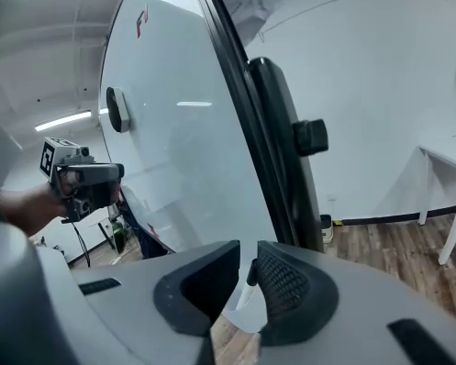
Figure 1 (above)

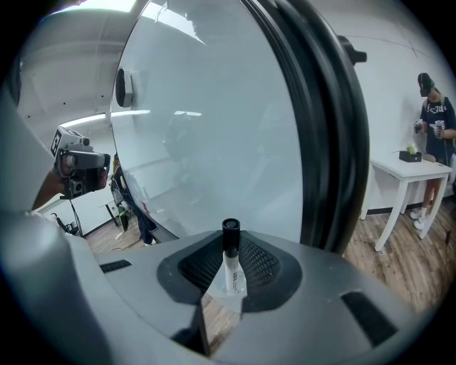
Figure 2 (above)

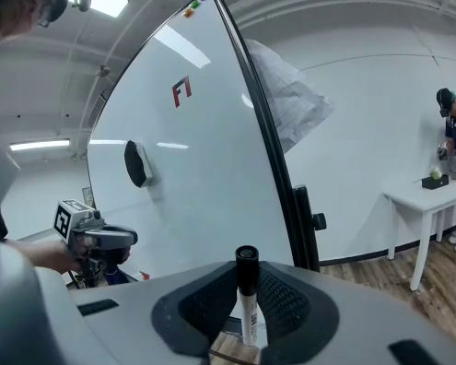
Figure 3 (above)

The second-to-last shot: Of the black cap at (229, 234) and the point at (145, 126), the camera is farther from the point at (145, 126).
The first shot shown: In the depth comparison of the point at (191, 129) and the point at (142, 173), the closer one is the point at (191, 129).
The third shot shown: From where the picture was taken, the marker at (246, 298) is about 3.7 inches away.
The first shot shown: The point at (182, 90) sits 5.5 inches from the camera.
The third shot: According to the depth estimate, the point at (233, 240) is 9.7 inches from the camera.
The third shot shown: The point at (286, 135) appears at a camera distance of 8.2 inches.
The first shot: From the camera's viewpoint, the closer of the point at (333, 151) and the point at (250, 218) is the point at (250, 218).
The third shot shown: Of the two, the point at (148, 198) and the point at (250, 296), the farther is the point at (148, 198).
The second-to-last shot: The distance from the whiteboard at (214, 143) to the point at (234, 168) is 1.2 inches.
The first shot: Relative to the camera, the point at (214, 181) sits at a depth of 6.3 inches.
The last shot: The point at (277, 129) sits 8.4 inches from the camera.
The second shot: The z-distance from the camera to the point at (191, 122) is 4.2 inches.
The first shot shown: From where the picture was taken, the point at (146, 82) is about 7.3 inches away.
